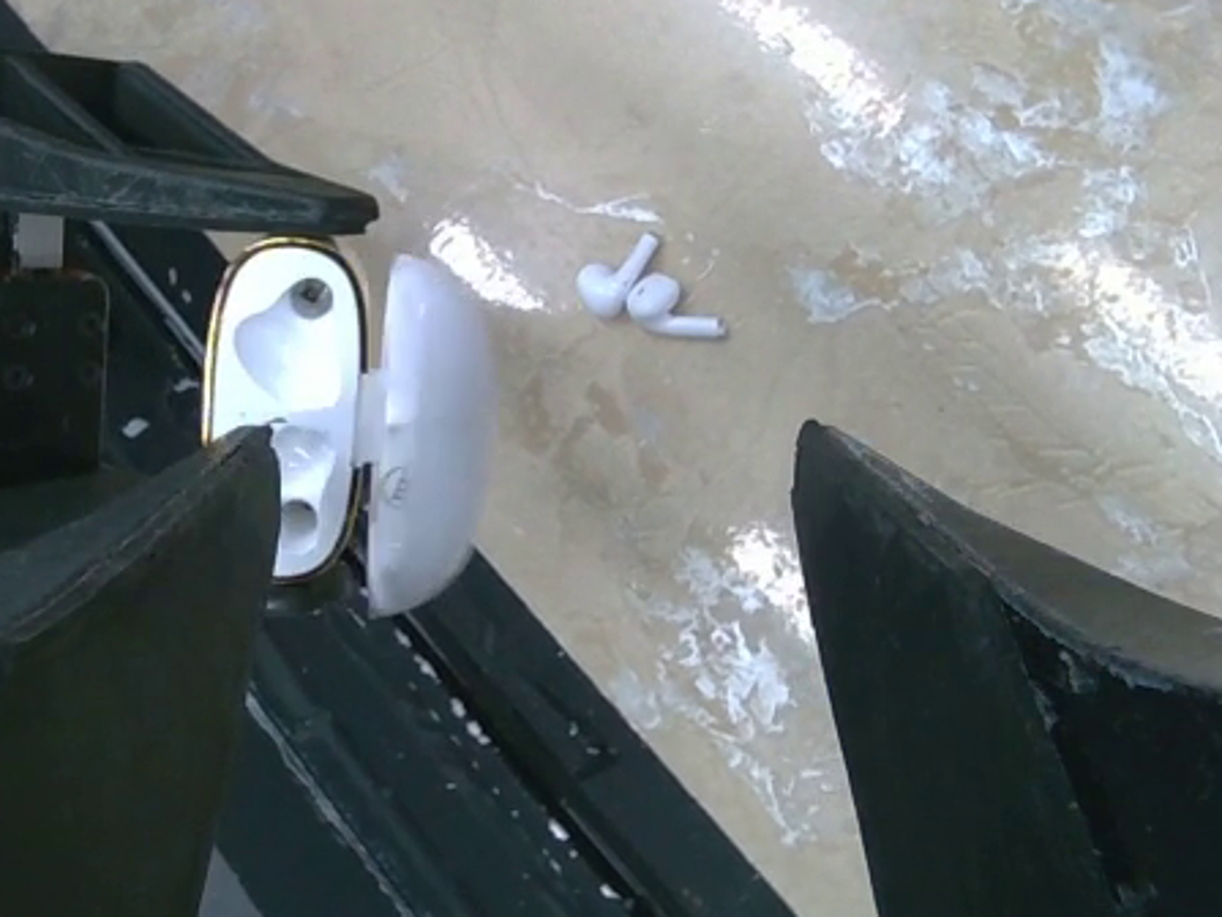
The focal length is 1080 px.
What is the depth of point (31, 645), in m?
0.08
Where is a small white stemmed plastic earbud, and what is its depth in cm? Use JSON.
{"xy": [604, 287], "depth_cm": 34.1}
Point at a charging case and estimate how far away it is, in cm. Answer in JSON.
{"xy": [385, 432], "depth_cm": 15.7}
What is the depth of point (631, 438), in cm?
34.7
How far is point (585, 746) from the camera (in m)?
0.34
